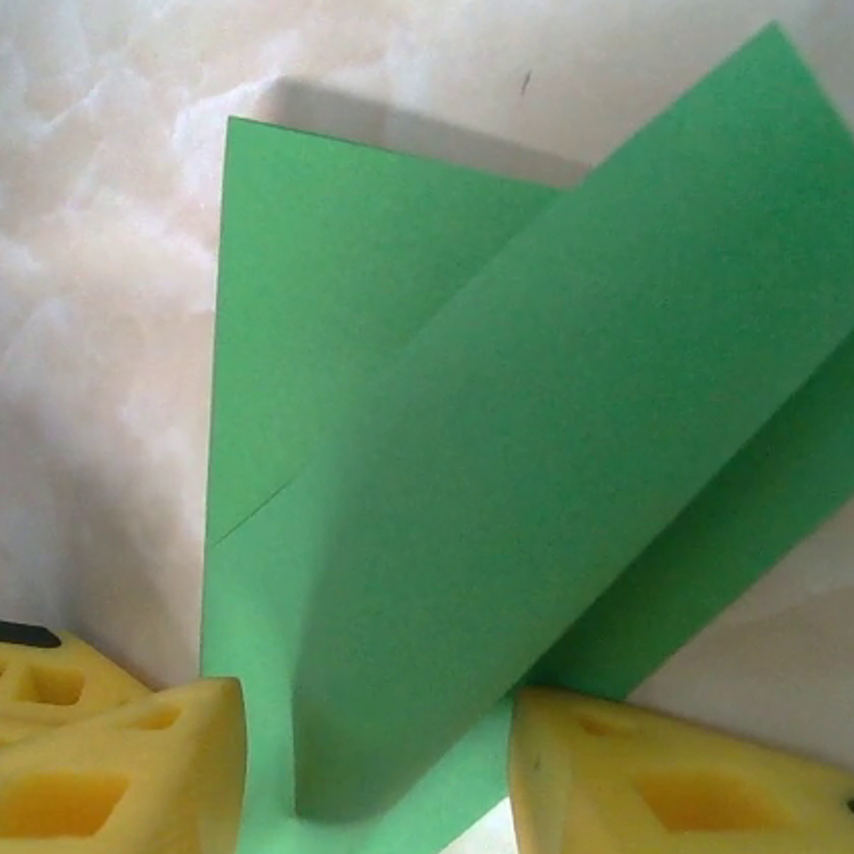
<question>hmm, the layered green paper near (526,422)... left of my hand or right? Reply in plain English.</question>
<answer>My answer: right.</answer>
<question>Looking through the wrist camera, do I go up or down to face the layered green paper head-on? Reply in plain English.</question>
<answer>It has to go up to point at the layered green paper.</answer>
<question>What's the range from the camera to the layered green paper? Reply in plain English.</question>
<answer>7.2 cm from the camera.</answer>
